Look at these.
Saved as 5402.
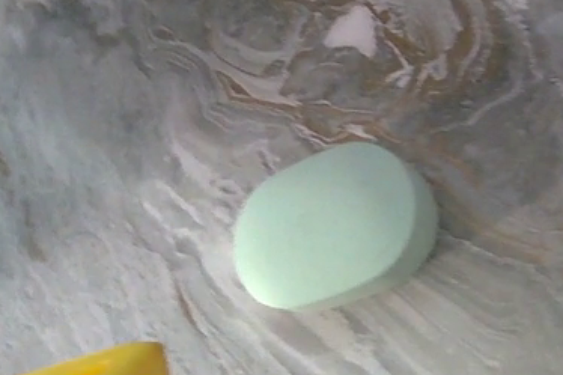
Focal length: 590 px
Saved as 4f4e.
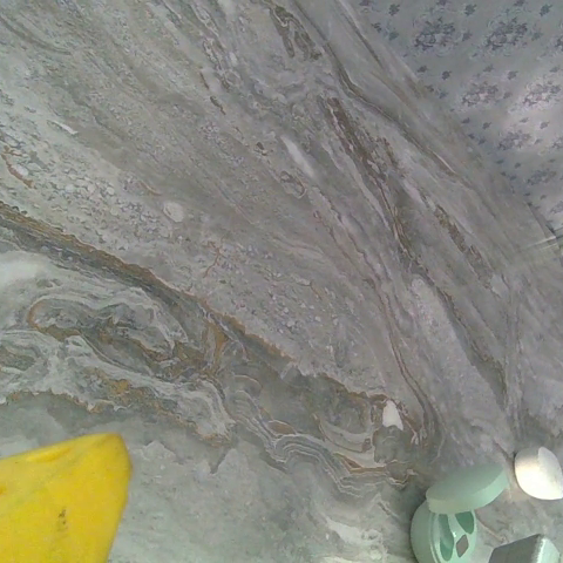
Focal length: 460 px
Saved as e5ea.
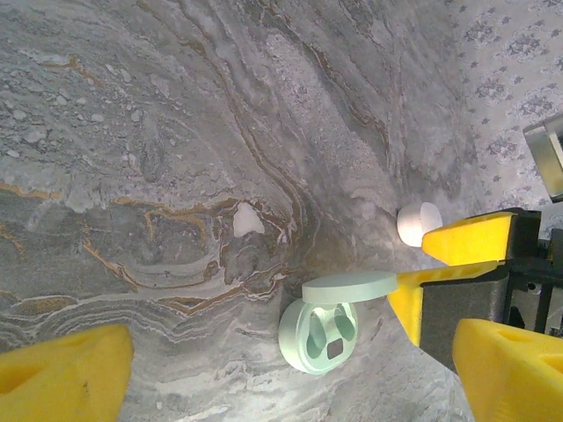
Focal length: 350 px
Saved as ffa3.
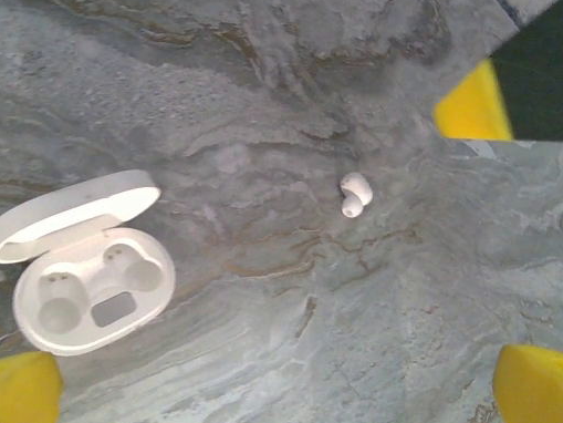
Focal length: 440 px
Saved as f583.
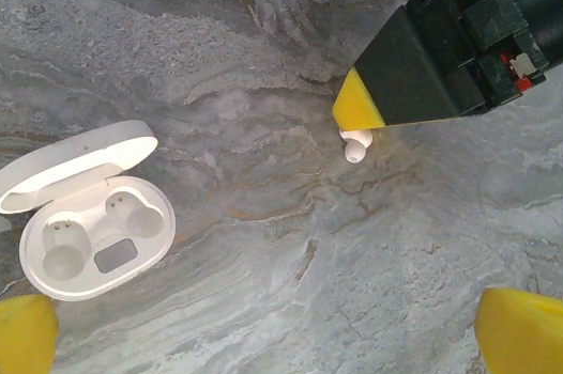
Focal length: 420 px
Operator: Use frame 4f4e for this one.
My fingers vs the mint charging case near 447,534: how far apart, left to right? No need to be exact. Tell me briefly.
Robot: About 2 inches to the right, I think.
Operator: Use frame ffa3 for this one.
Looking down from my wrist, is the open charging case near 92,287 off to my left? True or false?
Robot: True
